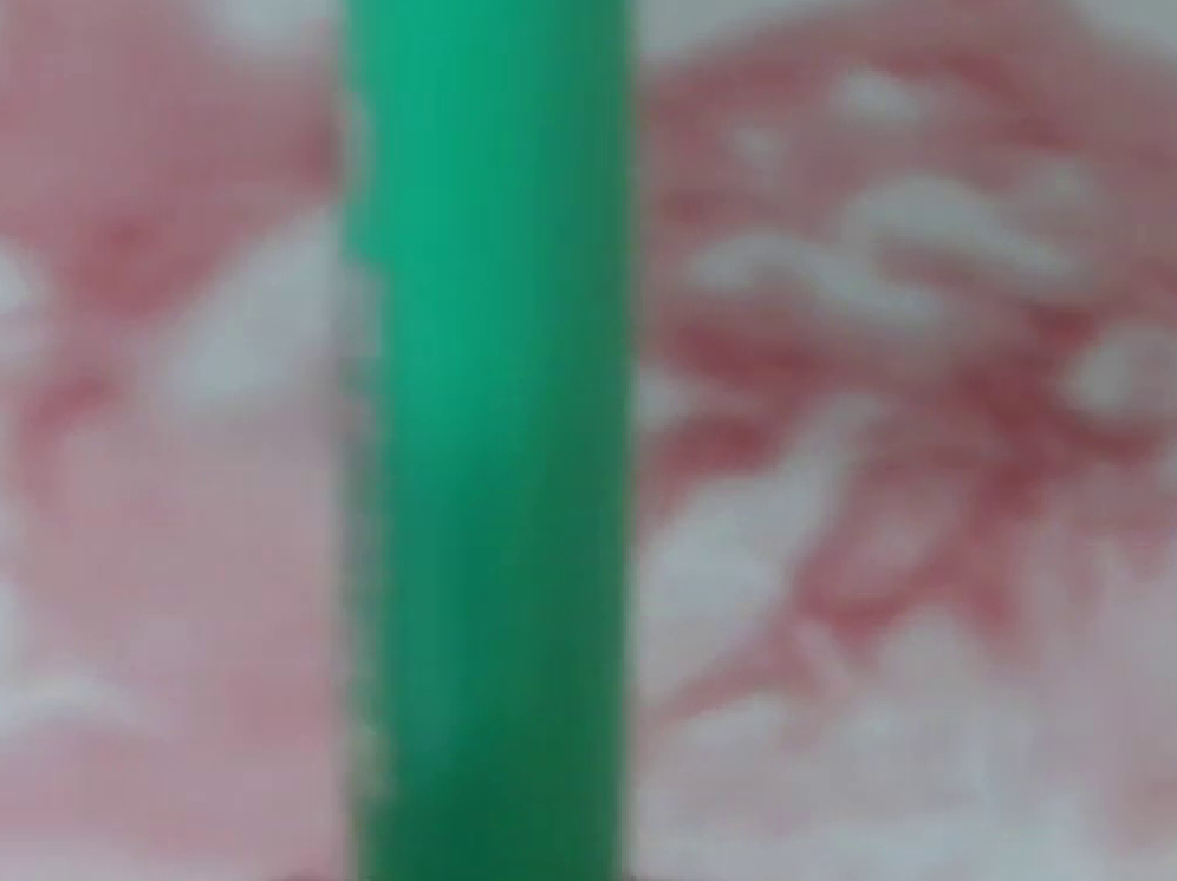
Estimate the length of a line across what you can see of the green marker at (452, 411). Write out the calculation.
True size ≈ 1.3 cm
Opposite edges: (352, 412), (626, 411)
Size in the image = √((626 − 352)² + (412 − 411)²) = 274 px
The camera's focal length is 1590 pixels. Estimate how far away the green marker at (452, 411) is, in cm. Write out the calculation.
Depth = focal length × true size ÷ size in the image = 1590 × 1.3 ÷ 274 = 7.5 cm
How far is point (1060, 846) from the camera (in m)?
0.18
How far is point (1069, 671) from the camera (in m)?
0.18
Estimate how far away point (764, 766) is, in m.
0.18
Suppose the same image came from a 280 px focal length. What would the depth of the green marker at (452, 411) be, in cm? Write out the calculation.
Depth = focal length × true size ÷ size in the image = 280 × 1.3 ÷ 274 = 1.3 cm
